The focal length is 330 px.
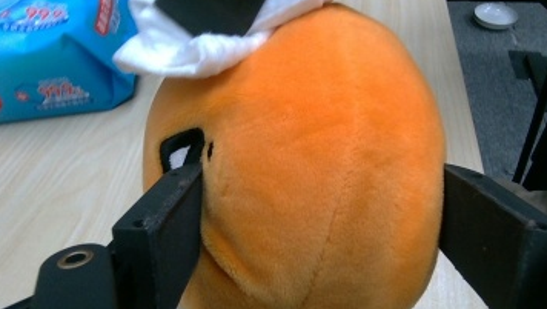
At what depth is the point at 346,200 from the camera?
0.072 meters

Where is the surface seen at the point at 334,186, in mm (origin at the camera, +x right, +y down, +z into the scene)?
(13, 7, 72)

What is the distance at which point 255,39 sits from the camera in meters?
0.082

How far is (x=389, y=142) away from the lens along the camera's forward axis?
74 mm

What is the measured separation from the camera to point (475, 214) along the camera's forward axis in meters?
0.076

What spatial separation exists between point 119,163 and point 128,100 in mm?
60

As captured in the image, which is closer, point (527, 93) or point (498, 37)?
point (527, 93)

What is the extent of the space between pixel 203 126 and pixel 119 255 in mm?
36

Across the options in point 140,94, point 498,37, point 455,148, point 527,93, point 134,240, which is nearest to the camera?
point 134,240

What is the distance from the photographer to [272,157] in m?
0.076

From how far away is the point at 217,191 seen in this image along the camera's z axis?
0.082m

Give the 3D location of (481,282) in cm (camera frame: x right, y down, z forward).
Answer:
(4.9, 3.0, 7.5)

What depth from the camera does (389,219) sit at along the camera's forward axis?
7.3cm

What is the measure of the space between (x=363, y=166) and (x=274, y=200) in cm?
2.1

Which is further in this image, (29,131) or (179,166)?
(29,131)

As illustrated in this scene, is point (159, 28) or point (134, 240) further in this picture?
point (159, 28)

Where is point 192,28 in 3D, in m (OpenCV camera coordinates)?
(-0.021, -0.032, 0.088)

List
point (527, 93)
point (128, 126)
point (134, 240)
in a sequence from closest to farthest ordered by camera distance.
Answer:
point (134, 240) < point (128, 126) < point (527, 93)

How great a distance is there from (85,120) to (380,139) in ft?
0.777

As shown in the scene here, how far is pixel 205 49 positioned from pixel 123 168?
0.156 meters

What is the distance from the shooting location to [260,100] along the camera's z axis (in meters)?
0.079

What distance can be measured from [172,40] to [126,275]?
5.7cm

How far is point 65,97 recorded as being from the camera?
234 mm
